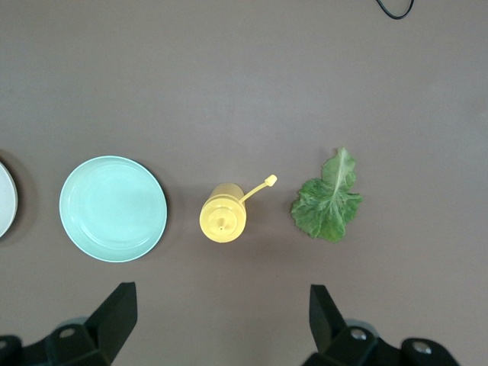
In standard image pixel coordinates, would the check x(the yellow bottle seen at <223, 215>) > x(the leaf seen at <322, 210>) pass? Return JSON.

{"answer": "no"}

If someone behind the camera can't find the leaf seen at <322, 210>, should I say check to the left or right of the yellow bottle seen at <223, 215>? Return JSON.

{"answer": "right"}

